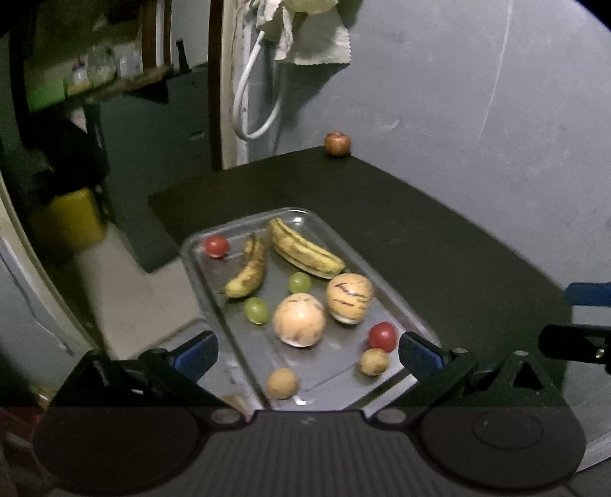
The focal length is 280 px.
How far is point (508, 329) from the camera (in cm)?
31.4
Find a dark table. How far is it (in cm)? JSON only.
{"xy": [439, 237], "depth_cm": 44.7}
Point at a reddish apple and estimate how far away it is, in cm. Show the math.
Pixel: (337, 143)
Edge pixels: (323, 143), (351, 145)
Size in pixels = √((351 - 323)² + (145 - 143)²) = 28 px
Real size ≈ 6.4 cm
Distance from the camera = focal length · real size / size in pixels = 280 · 6.4 / 28 = 64.0 cm
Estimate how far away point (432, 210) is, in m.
0.52
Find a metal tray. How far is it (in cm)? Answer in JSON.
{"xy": [229, 325], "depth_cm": 28.4}
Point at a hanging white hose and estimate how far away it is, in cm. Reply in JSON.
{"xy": [238, 110], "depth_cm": 59.5}
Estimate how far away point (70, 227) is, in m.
1.16
